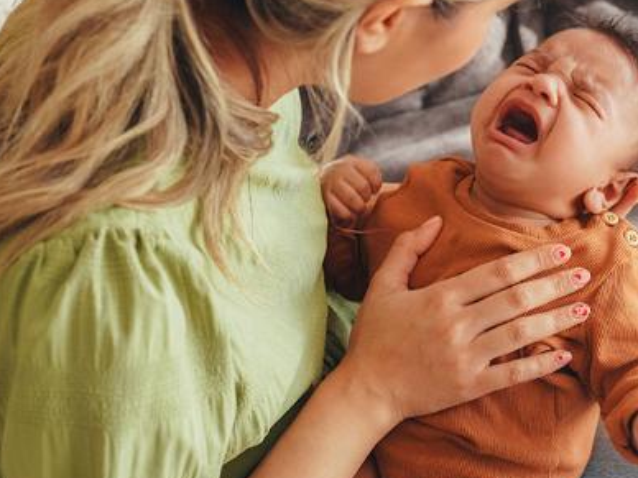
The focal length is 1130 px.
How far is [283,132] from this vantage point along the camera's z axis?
44.2 inches

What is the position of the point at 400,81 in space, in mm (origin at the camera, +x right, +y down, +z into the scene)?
(70, -136, 964)

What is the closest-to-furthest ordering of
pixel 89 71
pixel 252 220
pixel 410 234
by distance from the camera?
pixel 89 71, pixel 252 220, pixel 410 234

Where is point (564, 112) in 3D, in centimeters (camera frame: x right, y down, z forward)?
(26, -13, 116)

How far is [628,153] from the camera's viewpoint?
1188 millimetres

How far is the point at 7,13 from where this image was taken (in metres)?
1.17

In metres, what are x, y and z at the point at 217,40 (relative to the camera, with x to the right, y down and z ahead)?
(-0.08, -0.16, 0.90)

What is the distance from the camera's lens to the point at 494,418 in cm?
108

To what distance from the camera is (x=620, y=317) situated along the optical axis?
1.07 m

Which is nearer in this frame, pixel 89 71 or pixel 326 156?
pixel 89 71

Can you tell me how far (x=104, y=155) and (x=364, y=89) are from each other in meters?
0.25

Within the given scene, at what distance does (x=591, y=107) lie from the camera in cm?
117

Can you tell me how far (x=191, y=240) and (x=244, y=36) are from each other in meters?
0.17

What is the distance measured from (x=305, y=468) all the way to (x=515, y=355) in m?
0.25

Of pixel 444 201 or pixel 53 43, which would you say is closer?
pixel 53 43

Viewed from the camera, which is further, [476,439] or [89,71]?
[476,439]

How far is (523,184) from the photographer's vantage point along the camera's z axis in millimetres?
1153

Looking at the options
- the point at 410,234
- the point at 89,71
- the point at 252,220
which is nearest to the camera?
the point at 89,71

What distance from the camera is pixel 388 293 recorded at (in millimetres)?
1091

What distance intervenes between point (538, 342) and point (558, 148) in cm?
20

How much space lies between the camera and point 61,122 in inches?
33.3

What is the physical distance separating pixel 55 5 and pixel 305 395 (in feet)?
1.43

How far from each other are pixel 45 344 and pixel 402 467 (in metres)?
0.44
